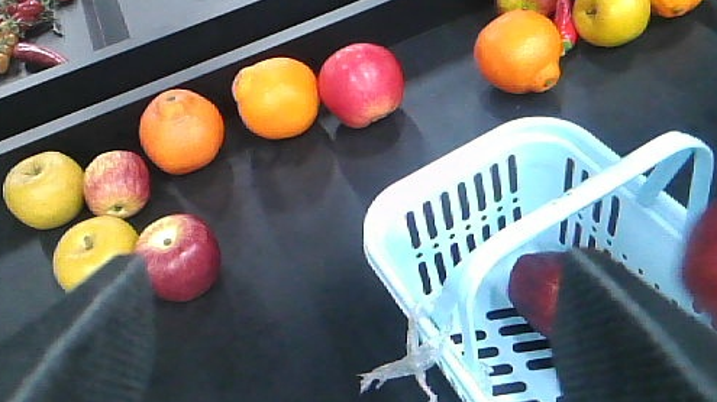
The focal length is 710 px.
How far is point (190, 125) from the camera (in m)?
0.762
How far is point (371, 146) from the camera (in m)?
0.792
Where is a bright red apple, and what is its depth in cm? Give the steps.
Location: (361, 78)
Edges: (323, 103), (398, 63)
Size in pixels = √((398 - 323)² + (103 - 63)²) = 85 px
Physical size ≈ 9.3 cm
Depth = focal length · physical size / size in pixels = 710 · 9.3 / 85 = 77.7 cm
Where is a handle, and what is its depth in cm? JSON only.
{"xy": [667, 154], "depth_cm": 40.3}
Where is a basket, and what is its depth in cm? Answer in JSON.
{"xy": [535, 185], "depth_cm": 60.3}
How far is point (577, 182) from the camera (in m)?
0.567
